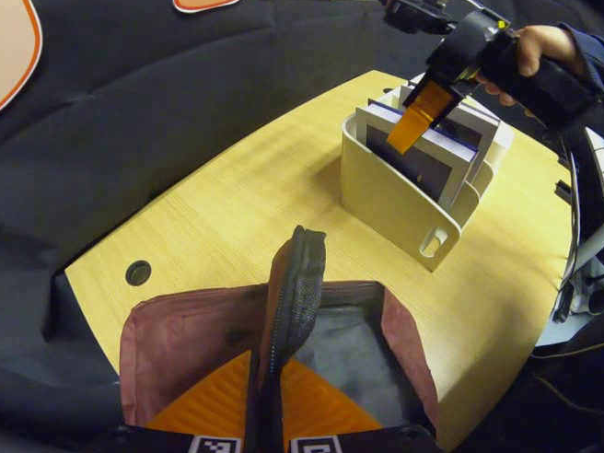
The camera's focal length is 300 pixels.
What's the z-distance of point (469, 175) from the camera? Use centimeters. ~42.1 centimeters
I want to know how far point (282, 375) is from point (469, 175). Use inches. ~17.8 inches
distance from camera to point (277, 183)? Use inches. ~23.1 inches
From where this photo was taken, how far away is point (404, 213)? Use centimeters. ~42.1 centimeters
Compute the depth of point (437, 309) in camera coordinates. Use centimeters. ~42.3 centimeters
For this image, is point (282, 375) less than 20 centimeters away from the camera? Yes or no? yes
